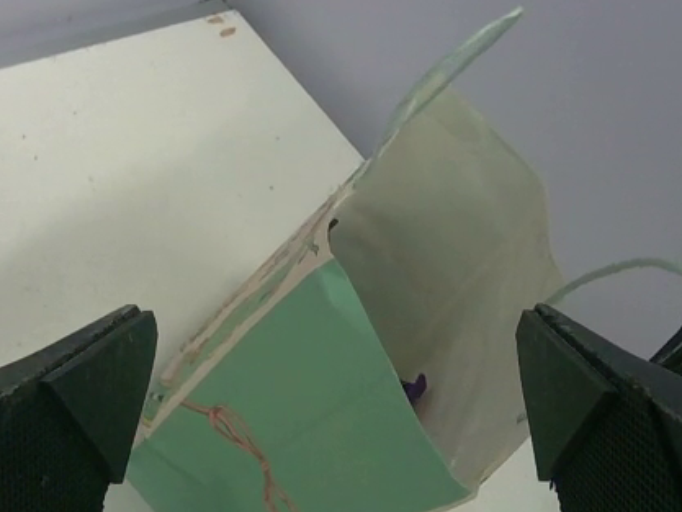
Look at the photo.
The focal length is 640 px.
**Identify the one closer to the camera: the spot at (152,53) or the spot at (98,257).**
the spot at (98,257)

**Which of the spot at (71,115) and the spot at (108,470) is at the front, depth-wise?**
the spot at (108,470)

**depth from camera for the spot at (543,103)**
71.1 cm

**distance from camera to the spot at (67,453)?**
10.9 cm

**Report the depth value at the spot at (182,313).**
51.4 cm

